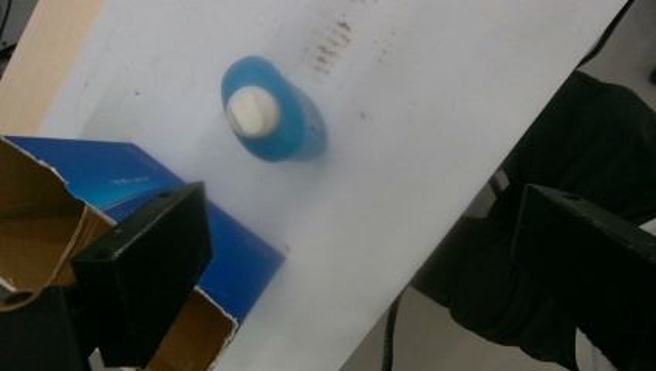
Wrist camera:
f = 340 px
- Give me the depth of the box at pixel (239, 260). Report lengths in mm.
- 341mm
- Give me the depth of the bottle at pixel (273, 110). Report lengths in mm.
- 215mm
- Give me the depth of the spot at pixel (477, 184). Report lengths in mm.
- 387mm
